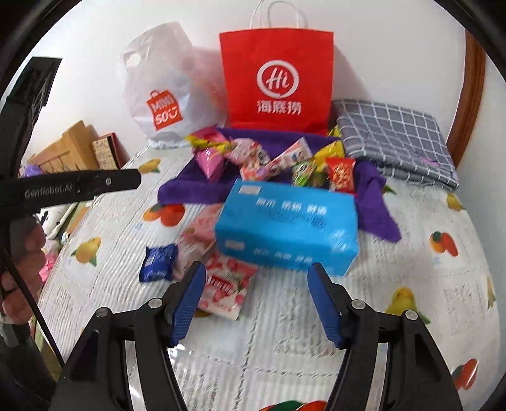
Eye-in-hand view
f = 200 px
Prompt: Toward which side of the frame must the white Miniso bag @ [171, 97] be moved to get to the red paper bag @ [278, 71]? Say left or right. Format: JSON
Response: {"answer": "right"}

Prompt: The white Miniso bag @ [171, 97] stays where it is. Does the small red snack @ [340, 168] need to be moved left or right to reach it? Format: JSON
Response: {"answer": "left"}

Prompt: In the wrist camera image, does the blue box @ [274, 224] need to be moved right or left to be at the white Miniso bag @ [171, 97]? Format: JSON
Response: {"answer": "left"}

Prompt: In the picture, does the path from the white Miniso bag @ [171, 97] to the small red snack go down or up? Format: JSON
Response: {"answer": "down"}

